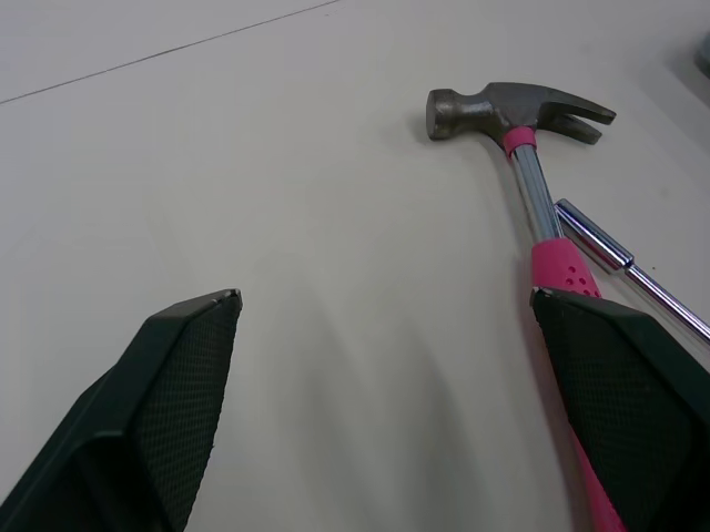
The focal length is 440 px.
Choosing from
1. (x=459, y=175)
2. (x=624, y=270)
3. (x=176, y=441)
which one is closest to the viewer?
(x=176, y=441)

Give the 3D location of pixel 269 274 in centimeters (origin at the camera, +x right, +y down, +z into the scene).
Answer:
(-3.1, 0.2, 16.1)

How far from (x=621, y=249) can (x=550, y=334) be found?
8.2 centimetres

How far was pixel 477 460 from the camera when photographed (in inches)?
5.10

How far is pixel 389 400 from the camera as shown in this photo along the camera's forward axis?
0.454 feet

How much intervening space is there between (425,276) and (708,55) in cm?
18.4

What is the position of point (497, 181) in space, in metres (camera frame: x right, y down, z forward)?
(0.059, -0.036, 0.177)

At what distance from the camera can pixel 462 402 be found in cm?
13.7

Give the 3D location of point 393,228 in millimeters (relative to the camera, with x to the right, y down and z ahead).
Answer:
(15, -16, 169)

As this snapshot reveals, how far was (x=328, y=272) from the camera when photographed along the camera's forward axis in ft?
0.53

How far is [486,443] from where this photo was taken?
0.13 meters

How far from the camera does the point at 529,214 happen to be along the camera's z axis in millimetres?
166

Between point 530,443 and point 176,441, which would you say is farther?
point 530,443

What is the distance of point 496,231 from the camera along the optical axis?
0.17 meters

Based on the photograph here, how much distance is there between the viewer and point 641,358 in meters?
0.07

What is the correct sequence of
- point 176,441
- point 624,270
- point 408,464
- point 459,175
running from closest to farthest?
1. point 176,441
2. point 408,464
3. point 624,270
4. point 459,175

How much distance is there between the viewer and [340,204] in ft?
0.57

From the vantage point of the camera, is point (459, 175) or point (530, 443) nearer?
point (530, 443)

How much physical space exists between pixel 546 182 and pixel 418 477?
0.401 feet

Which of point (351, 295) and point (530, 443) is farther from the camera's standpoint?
point (351, 295)

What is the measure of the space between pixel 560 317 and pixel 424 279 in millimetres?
70

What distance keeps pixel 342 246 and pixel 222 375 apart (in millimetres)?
83

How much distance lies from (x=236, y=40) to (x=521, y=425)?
0.740 ft
